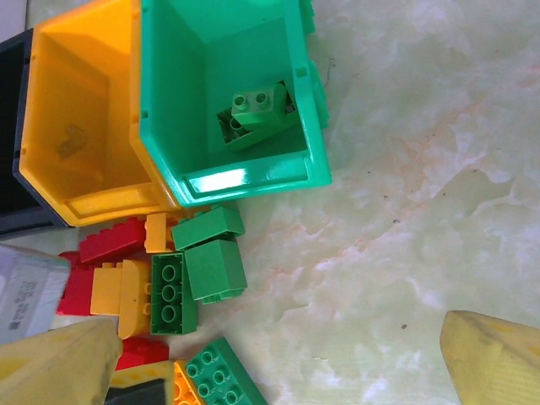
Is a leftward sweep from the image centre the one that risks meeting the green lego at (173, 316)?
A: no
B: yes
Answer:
B
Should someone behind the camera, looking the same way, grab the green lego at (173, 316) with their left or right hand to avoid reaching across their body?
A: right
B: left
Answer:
B
